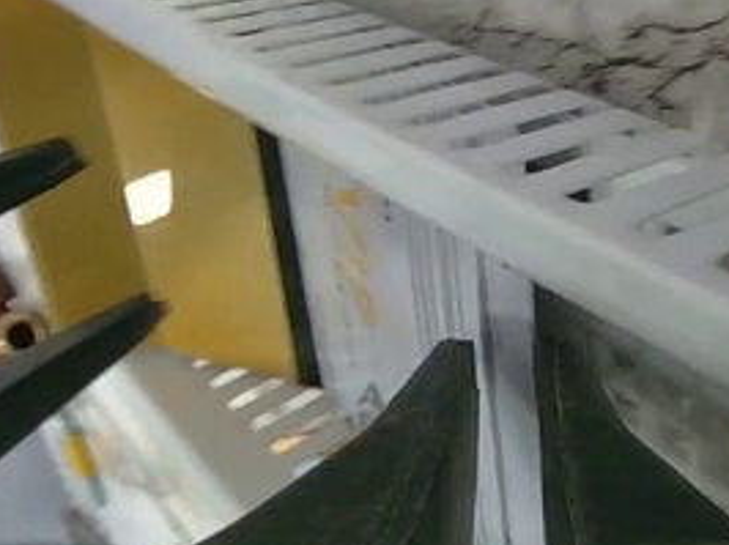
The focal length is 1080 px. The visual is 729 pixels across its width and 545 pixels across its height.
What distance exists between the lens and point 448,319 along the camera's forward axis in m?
0.169

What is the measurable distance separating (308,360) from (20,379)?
0.066 meters

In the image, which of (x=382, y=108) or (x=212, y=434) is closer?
(x=382, y=108)

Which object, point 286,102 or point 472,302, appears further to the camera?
point 472,302

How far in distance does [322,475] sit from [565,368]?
0.126 feet

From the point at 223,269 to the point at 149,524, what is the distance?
14.20 inches

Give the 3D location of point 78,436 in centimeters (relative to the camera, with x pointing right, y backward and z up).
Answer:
(-15.5, -63.2, -9.0)

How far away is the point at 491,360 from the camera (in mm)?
162

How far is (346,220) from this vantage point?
0.617 feet

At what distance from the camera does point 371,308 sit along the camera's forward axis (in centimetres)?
19.1

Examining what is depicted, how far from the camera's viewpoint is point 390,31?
0.164 meters

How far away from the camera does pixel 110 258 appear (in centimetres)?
23.6

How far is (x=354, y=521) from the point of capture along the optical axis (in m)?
0.086

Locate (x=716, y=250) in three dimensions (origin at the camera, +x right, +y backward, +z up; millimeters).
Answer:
(32, -93, 2)

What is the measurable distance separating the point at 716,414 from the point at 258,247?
103 millimetres

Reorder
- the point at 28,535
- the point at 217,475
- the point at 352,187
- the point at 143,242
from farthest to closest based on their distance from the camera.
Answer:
the point at 28,535, the point at 143,242, the point at 217,475, the point at 352,187

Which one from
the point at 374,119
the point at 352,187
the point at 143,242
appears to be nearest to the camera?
the point at 374,119

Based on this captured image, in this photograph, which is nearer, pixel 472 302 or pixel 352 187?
pixel 472 302

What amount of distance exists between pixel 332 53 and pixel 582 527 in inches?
3.47

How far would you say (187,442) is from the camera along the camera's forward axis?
0.219 m

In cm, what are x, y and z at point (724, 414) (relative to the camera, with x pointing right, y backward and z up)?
(4.6, -13.5, -1.9)

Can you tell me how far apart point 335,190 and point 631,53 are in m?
0.070

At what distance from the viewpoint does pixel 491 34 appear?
153 millimetres
